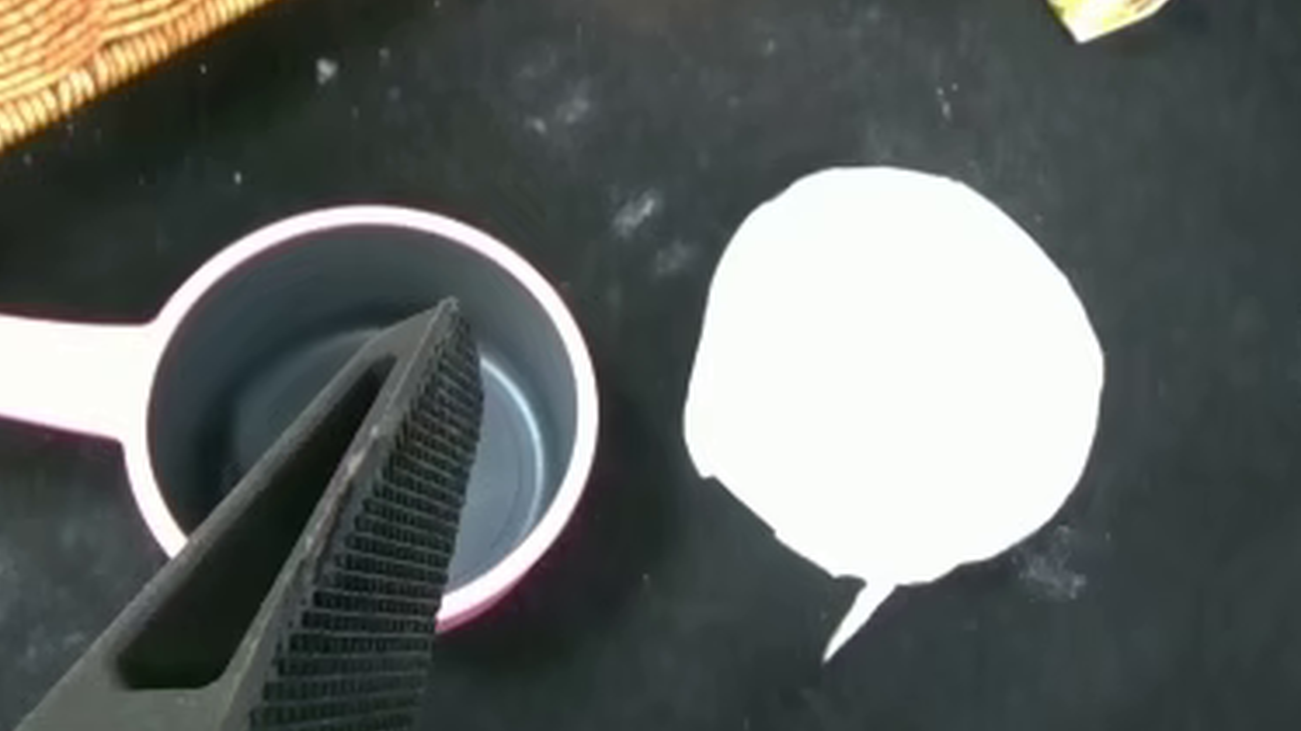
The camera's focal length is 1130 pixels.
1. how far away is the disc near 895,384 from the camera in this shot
27.5 cm
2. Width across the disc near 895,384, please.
10.3 cm
